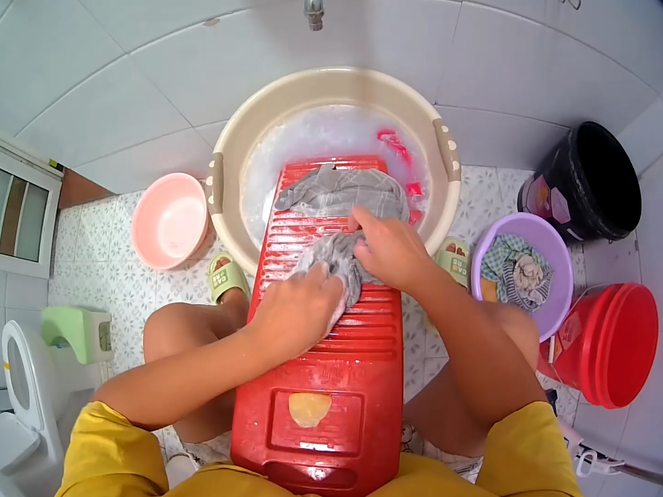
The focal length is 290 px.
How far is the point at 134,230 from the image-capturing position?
832mm

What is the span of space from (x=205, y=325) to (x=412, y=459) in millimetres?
368

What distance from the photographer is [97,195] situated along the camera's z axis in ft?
3.24

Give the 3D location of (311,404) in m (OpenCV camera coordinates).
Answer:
(-0.021, 0.181, 0.295)

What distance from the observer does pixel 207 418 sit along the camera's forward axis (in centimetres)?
36.7

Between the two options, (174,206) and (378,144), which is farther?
(174,206)

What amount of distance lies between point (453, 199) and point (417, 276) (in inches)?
6.86

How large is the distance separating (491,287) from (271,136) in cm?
73.8

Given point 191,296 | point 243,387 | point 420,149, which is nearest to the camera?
point 243,387

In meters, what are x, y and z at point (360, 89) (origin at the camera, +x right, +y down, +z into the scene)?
(0.062, -0.313, 0.497)

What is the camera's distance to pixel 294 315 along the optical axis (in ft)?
0.90

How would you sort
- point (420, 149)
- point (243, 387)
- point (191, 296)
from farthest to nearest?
point (191, 296)
point (420, 149)
point (243, 387)

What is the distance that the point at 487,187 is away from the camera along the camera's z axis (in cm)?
86.1

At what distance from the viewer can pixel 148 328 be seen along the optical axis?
1.170 feet

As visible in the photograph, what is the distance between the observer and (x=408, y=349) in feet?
2.48

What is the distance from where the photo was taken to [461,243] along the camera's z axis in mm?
809

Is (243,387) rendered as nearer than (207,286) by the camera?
Yes

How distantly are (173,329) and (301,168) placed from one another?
1.172 ft

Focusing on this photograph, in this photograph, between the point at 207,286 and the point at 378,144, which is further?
the point at 207,286

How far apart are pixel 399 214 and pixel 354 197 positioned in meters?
0.08

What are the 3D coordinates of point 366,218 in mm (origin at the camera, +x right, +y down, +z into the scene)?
(40, -35, 325)

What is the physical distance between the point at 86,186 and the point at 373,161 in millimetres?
1366

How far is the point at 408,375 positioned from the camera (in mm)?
743
